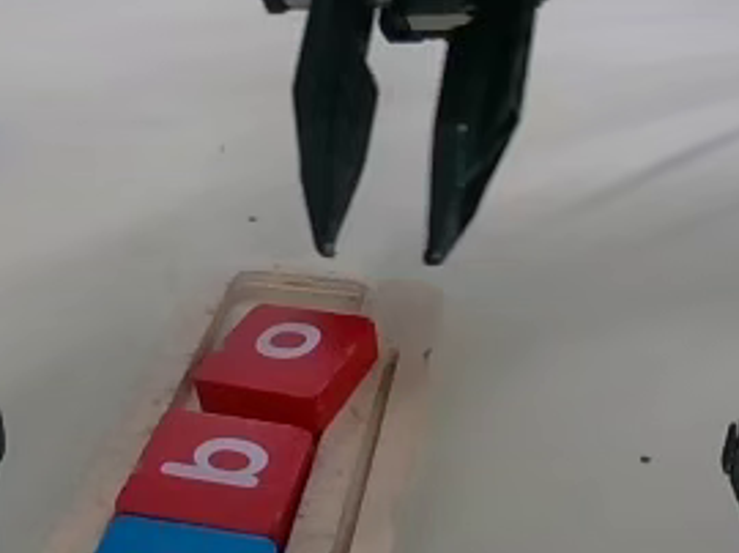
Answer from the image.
Is the surface at <636, 258> at less than 150 millimeters from the camera? Answer in JSON. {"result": false}
Is the surface at <288, 474> at less than 260 millimeters from the camera? Answer in JSON. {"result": true}
Is the surface at <652, 406> at less than 99 millimeters from the camera? Answer in JSON. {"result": false}
Is the surface at <655, 119> at less than 180 millimeters from the camera? Answer in JSON. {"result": false}
Is the surface at <573, 288> at less than 210 millimeters from the camera? Answer in JSON. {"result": false}
Is the surface at <138, 269> at less than 150 millimeters from the camera? Answer in JSON. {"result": false}
From the surface at <288, 474>, how far is the surface at <573, 288>? In millimeters, please. Answer in JSON. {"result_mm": 112}
The surface at <316, 266>: less than 500 millimeters from camera? Answer in JSON. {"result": true}
